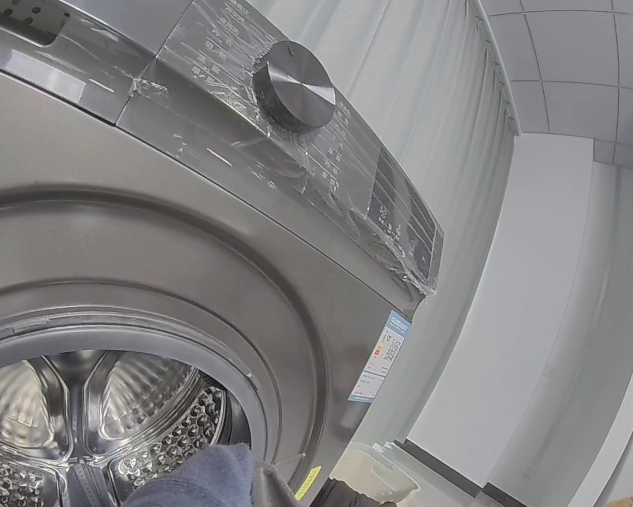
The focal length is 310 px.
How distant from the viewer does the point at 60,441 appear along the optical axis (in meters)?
0.334

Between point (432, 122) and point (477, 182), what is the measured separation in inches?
29.13

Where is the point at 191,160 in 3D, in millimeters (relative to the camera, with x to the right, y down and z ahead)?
(-65, -52, 157)

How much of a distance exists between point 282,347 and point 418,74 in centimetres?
150.1

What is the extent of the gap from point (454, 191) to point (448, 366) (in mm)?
1296

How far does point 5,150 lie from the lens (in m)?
0.092

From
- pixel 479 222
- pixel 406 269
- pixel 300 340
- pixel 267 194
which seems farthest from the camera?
pixel 479 222

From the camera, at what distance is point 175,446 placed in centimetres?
43.6

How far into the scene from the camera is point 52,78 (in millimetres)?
100

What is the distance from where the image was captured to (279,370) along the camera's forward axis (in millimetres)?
249

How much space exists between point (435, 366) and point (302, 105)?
238.0cm

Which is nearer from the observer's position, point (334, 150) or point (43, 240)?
point (43, 240)

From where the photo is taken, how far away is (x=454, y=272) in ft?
6.445

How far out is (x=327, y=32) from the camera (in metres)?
0.950

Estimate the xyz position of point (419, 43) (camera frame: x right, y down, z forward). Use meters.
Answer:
(0.513, -0.966, 1.322)

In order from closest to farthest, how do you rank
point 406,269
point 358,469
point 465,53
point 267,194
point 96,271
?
point 96,271
point 267,194
point 406,269
point 358,469
point 465,53

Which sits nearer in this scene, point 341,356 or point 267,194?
point 267,194

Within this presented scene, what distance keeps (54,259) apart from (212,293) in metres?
0.100

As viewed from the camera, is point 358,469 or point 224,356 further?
point 358,469

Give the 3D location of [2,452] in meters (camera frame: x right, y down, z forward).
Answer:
(-0.469, 0.301, 0.250)

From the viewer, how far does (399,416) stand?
79.09 inches

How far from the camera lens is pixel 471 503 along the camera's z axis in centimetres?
160.6
